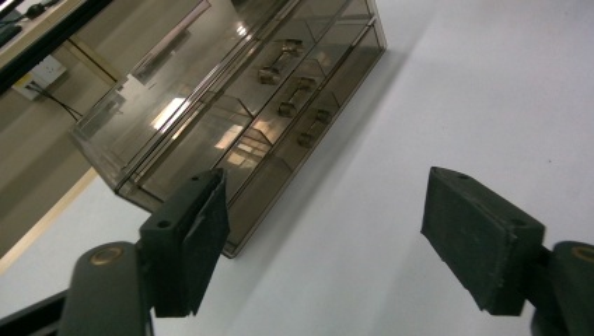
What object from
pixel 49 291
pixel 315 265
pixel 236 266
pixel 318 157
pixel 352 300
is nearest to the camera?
pixel 352 300

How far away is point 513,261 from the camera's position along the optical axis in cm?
6.7

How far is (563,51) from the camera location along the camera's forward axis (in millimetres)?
211

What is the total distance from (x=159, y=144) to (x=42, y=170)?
3.852 feet

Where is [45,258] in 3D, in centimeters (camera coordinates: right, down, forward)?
(-27.3, 9.8, 32.7)

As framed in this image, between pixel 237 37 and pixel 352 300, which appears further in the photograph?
pixel 237 37

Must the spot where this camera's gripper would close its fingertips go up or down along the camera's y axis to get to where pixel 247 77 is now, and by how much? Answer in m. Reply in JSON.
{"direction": "up", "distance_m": 0.065}

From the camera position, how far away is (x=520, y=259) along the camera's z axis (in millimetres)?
67

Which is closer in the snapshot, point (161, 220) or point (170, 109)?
point (161, 220)

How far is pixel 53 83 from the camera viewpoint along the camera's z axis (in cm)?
98.9

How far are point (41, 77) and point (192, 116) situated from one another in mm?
1112

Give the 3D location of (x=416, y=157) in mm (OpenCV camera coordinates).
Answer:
(84, -8, 214)

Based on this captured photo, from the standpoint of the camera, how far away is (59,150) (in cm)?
104.9

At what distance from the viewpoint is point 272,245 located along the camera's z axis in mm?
223

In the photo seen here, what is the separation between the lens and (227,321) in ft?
0.671

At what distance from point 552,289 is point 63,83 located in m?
1.296

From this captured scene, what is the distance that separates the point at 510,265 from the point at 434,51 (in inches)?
9.47

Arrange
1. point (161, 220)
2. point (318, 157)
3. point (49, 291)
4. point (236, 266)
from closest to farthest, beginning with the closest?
point (161, 220), point (236, 266), point (318, 157), point (49, 291)

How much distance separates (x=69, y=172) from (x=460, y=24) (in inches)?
50.11

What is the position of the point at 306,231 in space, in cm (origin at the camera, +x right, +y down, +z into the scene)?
(0.6, 4.5, 21.7)

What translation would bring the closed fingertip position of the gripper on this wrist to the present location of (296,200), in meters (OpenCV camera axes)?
(-0.010, 0.018, 0.122)

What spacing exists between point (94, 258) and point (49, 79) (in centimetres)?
122.1

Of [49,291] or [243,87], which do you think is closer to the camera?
[243,87]

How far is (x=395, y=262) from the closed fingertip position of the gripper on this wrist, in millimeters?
98

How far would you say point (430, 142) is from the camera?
0.216 metres

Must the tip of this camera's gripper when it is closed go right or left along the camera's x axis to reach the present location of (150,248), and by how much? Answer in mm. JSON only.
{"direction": "left", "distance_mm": 42}

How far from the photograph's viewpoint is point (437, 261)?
17.3cm
